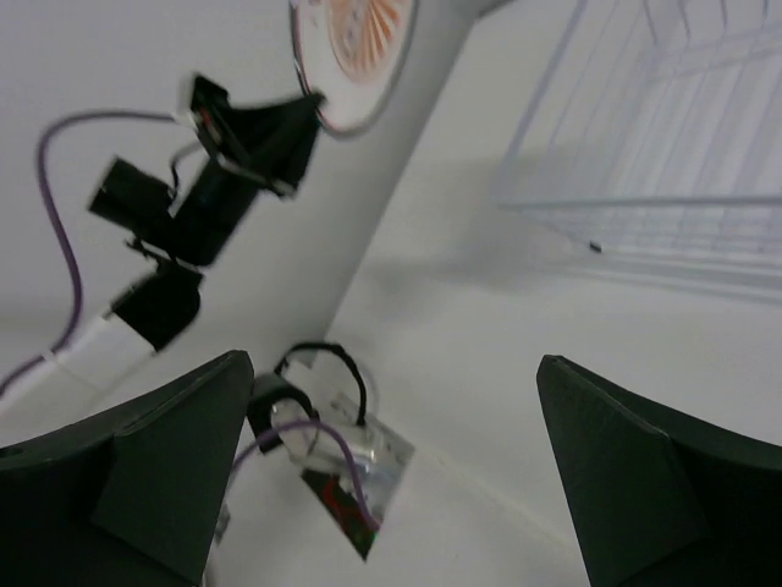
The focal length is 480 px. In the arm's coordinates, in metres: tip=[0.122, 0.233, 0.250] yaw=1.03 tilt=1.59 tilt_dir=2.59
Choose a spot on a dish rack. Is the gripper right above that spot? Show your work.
Dish rack: pixel (644, 152)
Spot straight below the gripper: (740, 530)
Offset right in the picture: about 0.063 m, after correcting for the viewing angle (in raw pixels, the point is left of the landing spot)
Offset up in the picture: about 0.318 m
Picture right, in the arm's axes = (cos(yaw), sin(yaw)) = (cos(1.03), sin(1.03)) = (0.515, 0.857)
Picture up, in the arm's axes = (-sin(yaw), cos(yaw)) = (-0.857, 0.515)
Move = offset right * picture right + offset up * picture up = 0.063 * (0.515, 0.857) + 0.318 * (-0.857, 0.515) = (-0.240, 0.218) m
Target = tip + move = (0.122, 0.233) + (-0.240, 0.218) = (-0.118, 0.451) m
Length of the move = sqrt((-0.240)^2 + 0.218^2) = 0.324 m
Lined up (within 0.02 m)? 0.324 >= 0.02, so no
